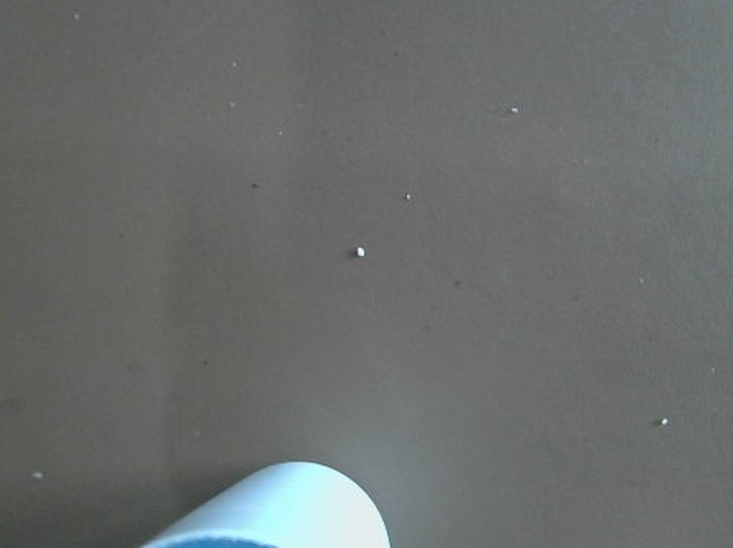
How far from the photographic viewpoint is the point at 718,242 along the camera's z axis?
0.720 feet

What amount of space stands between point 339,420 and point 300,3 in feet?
0.449

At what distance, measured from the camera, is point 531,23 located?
0.727 ft

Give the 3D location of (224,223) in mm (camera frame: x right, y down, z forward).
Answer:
(-47, -17, 233)

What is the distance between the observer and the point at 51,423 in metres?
0.242

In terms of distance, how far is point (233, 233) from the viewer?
0.233 meters

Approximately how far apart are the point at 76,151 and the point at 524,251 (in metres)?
0.153

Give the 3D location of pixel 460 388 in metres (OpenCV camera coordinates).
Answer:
(0.030, 0.037, 0.228)

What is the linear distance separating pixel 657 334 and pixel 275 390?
0.406ft

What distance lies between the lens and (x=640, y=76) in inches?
8.63

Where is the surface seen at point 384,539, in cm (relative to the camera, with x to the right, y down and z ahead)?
(0.6, 8.5, 22.7)

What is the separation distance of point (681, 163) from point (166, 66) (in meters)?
0.168

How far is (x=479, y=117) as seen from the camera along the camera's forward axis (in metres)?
0.224

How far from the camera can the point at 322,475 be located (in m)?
0.222

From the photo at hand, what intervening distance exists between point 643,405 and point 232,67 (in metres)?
0.171

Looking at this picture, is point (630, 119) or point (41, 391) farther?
point (41, 391)

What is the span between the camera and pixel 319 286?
23.1cm

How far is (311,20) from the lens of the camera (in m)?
0.228

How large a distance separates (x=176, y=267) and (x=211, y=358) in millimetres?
33
